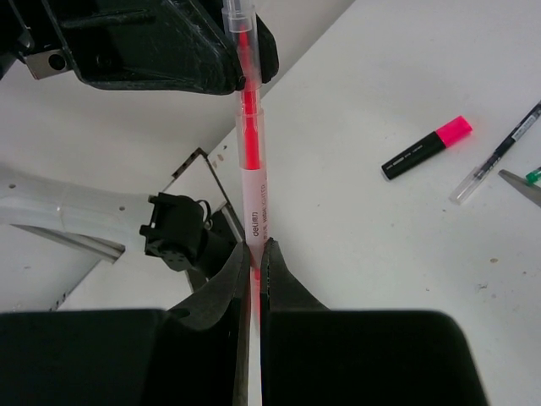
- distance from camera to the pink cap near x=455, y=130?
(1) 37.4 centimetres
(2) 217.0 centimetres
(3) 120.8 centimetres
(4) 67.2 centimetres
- 1
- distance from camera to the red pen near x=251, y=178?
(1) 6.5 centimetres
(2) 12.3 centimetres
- 2
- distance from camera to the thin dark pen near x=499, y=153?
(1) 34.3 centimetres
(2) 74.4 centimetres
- 1
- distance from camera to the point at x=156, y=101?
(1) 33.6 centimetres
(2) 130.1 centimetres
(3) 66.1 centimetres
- 3
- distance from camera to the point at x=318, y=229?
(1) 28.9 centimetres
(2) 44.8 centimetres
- 2
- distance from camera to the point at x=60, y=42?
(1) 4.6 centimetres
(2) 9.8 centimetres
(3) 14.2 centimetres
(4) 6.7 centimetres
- 3
